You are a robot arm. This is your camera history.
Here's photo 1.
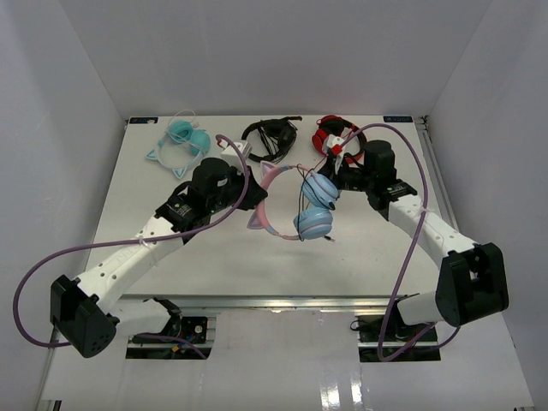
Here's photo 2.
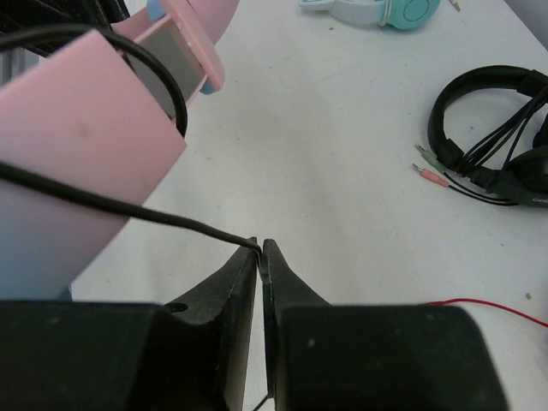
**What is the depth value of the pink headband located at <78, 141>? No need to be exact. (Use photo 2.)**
approx. 56 millimeters

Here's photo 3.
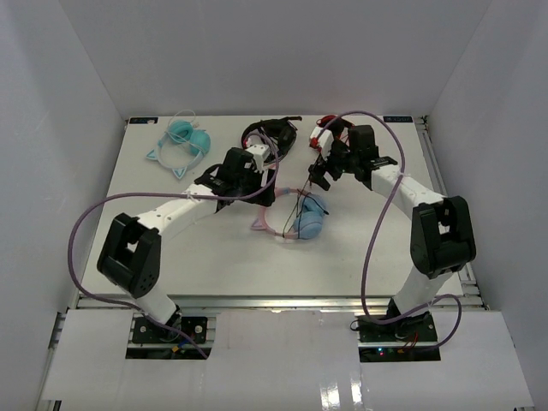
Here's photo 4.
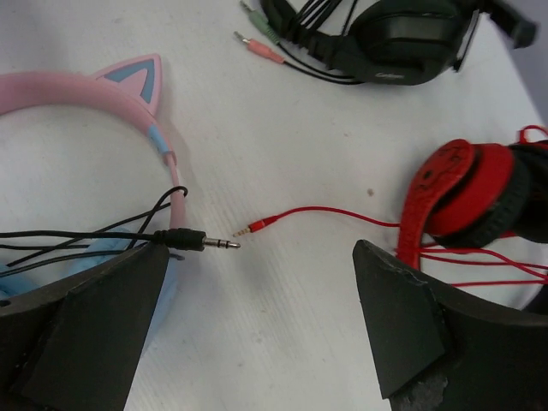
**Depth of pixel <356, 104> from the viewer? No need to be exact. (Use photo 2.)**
approx. 438 millimeters

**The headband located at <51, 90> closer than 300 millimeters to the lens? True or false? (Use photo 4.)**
true

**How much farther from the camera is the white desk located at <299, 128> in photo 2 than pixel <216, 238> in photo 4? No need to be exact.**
161 millimeters

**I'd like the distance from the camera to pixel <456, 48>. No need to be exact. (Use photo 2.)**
approx. 473 millimeters

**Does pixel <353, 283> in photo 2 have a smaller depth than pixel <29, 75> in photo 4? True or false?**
false

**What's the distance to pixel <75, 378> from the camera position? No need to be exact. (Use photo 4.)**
approx. 81 millimeters

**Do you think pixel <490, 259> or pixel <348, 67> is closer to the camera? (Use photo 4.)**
pixel <348, 67>

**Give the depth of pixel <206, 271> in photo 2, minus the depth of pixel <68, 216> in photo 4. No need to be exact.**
110 millimeters

